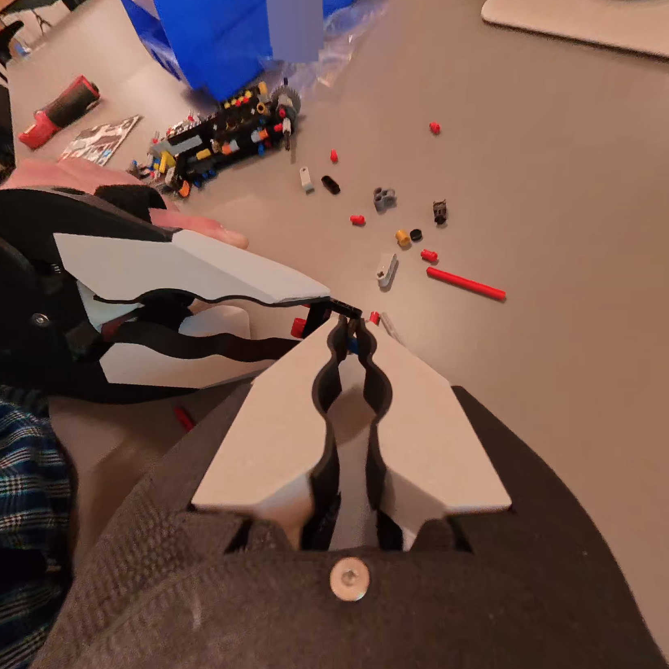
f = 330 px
which one is more distant the grey table located at <555, 173> or the spot at pixel <634, 232>
the grey table located at <555, 173>
Does the camera see the yellow bush located at <403, 237> at a greater distance than the long red axle located at <465, 284>? Reply YES or NO.
YES
Estimate, in the real 3D scene, the distance from the grey table located at <555, 173> to the blue box located at <234, 16>.
38.9 centimeters
I'd like the distance from the camera to the white connector located at <387, 270>.
20.5 centimeters
Pick the farther one: the partly built black lego chassis located at <225, 139> or the spot at pixel <265, 73>.
the spot at pixel <265, 73>
What's the range from the camera to the spot at pixel <27, 433>?
22.2 centimeters
